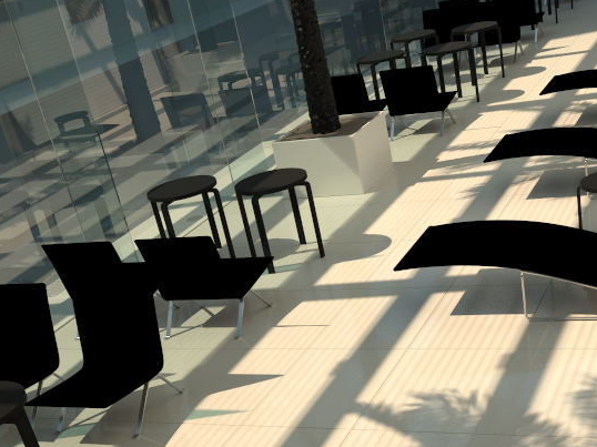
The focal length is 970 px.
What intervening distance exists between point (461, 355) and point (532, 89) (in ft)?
27.1

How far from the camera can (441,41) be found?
1716 cm

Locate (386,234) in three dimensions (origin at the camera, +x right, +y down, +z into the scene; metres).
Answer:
(0.86, 0.11, 9.56)

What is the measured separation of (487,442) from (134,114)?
19.4ft

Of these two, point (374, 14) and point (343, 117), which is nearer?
point (343, 117)

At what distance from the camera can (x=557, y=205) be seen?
9.34 m

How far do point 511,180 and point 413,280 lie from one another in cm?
262

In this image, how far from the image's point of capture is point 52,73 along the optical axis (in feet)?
29.1

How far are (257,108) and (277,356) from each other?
18.8 feet

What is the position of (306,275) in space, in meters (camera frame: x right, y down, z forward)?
(0.07, 0.47, 8.93)

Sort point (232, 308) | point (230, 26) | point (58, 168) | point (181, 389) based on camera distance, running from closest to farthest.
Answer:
point (181, 389)
point (232, 308)
point (58, 168)
point (230, 26)

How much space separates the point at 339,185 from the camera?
36.4ft

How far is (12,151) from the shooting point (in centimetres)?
866

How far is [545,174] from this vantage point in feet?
33.9

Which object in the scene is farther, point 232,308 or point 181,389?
point 232,308

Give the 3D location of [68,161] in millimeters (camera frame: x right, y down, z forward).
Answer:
(-2046, -517, 9134)

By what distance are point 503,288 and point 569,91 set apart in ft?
21.8

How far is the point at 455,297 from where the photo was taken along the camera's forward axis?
774 cm

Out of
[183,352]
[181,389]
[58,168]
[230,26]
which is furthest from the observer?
[230,26]

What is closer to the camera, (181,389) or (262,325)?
(181,389)

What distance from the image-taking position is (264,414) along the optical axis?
6.51 m

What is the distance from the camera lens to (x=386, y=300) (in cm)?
799

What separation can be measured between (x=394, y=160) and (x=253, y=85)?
6.40ft
